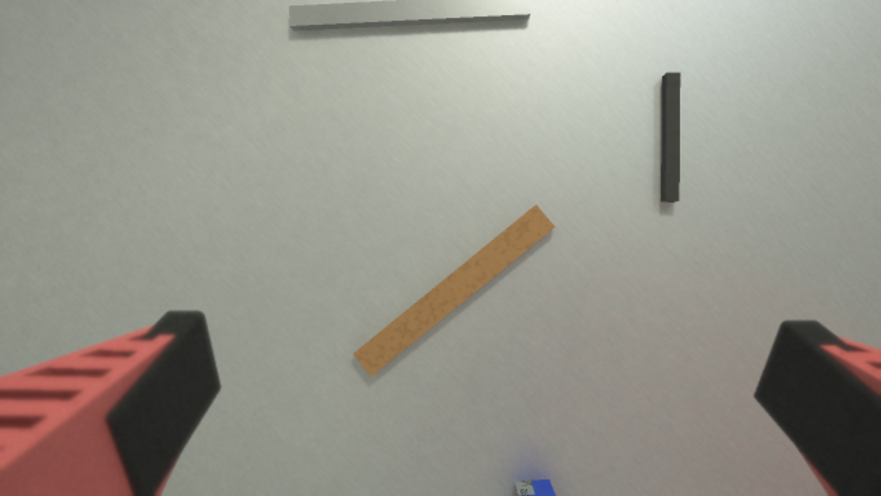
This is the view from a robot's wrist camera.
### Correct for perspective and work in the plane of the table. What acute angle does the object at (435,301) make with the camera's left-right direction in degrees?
39 deg.

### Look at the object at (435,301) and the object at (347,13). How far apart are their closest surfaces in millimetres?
119mm.

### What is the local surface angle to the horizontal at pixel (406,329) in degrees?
0 deg.

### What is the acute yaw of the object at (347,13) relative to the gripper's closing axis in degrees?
2 deg.

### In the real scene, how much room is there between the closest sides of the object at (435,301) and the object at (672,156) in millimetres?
68mm.

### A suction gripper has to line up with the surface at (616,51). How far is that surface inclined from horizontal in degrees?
0 deg.

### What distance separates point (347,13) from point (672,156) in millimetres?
221mm.

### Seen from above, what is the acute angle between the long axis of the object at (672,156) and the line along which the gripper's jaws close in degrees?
90 deg.

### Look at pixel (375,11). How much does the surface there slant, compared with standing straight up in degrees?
90 deg.

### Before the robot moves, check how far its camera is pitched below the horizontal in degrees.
87 deg.

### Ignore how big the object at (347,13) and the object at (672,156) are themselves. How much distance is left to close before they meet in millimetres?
91mm.

